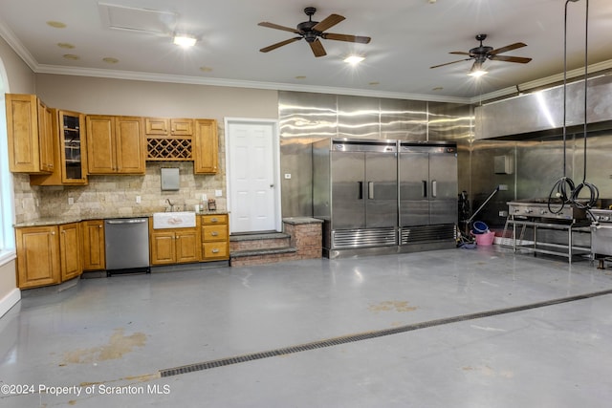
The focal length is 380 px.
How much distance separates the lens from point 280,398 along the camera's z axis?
2.34 meters

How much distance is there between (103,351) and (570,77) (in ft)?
26.3

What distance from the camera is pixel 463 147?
8.91 meters

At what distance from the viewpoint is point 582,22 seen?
4.65 m

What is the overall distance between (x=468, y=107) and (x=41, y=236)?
8.74 meters

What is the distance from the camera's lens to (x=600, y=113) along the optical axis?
543cm

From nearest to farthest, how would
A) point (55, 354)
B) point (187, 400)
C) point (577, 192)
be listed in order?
point (187, 400)
point (55, 354)
point (577, 192)

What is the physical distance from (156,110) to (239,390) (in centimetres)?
537

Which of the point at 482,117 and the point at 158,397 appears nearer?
the point at 158,397

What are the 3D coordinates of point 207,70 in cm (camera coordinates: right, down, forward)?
(-164, -224, 629)

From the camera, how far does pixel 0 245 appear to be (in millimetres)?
4500

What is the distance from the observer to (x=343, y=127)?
7848 millimetres

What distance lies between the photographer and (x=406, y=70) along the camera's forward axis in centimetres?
652

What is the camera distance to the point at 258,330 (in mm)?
3494

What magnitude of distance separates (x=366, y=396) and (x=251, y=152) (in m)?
5.56

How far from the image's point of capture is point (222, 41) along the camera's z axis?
16.6ft

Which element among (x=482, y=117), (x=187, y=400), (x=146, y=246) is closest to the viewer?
(x=187, y=400)

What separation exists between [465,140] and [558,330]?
20.8 ft

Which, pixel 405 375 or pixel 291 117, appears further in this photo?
pixel 291 117

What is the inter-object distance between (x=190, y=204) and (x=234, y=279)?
1.93m

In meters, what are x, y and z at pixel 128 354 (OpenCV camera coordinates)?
(-1.43, 1.21, 3.04)

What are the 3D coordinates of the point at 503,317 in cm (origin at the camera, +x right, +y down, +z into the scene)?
(194, 112, 369)

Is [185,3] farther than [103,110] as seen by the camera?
No
